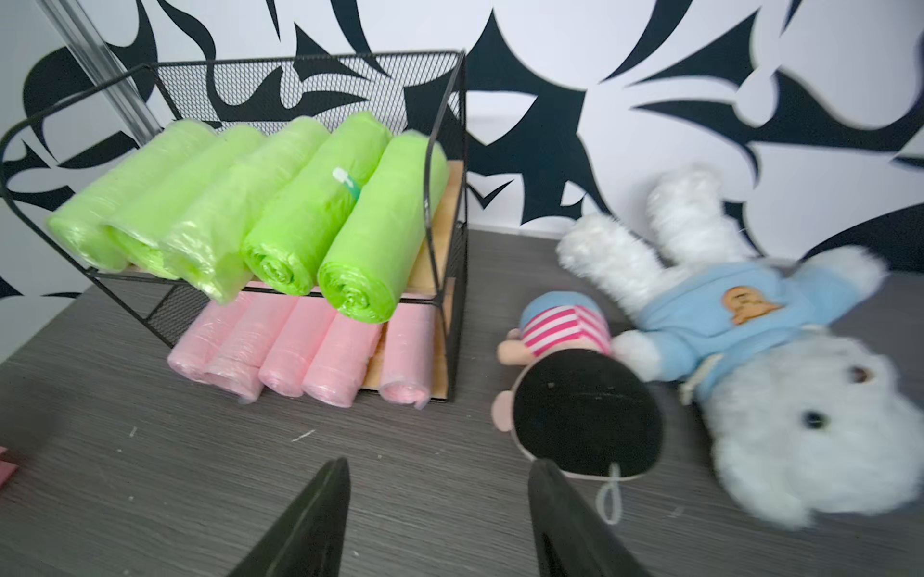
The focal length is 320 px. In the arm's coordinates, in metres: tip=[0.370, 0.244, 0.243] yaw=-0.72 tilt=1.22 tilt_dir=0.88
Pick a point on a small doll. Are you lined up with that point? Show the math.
Small doll: at (584, 414)
Where the gripper would land if lowered vertically: (466, 565)
Gap right in the picture ~ 0.089 m
Gap up in the picture ~ 0.071 m
Picture right, in the arm's axes = (cos(yaw), sin(yaw)) = (cos(-0.72), sin(-0.72)) = (0.752, -0.659)
Picture up, in the arm's axes = (-sin(yaw), cos(yaw)) = (0.659, 0.752)
Move = gap right * picture right + gap up * picture up = 0.089 * (0.752, -0.659) + 0.071 * (0.659, 0.752) = (0.114, -0.005) m
New position = tip + move = (0.370, 0.244) + (0.114, -0.005) = (0.484, 0.239) m
Length of the move = sqrt(0.114**2 + (-0.005)**2) = 0.114 m
Lined up (within 0.02 m)? 0.114 >= 0.02, so no
